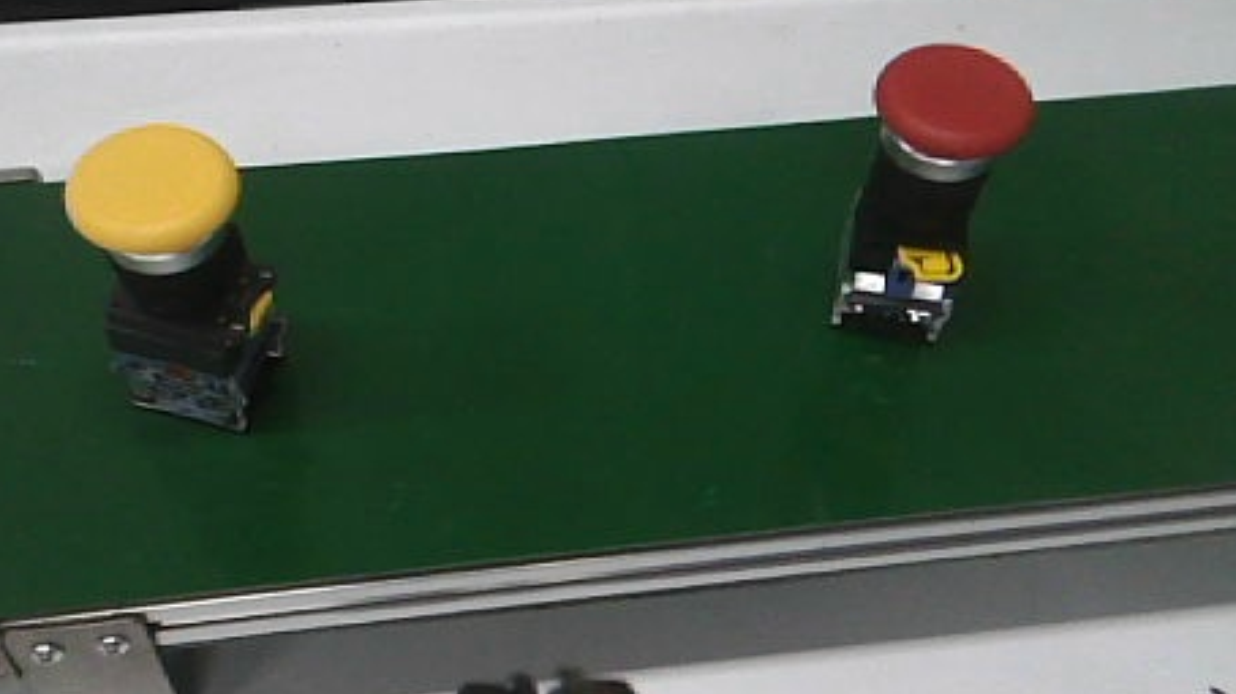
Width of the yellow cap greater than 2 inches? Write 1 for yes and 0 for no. 0
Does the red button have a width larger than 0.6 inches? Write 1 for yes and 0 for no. 1
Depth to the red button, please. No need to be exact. Roughly 13 inches
